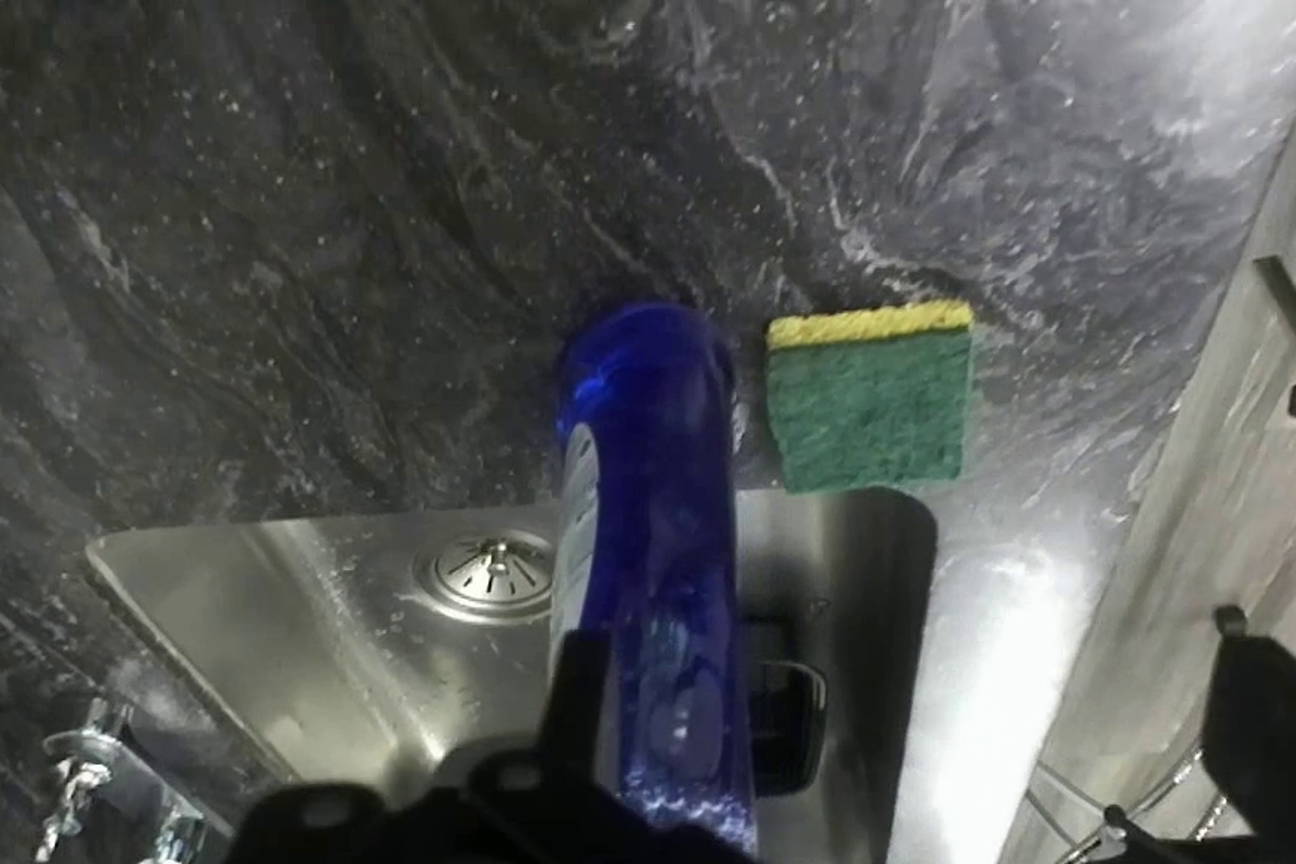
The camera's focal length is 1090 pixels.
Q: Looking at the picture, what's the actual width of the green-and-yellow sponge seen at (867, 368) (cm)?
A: ~7.1 cm
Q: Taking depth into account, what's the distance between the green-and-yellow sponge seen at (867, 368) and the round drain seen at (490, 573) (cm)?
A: ~46.1 cm
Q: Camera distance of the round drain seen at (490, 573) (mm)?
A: ~778 mm
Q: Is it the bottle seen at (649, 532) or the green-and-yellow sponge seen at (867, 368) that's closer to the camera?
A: The bottle
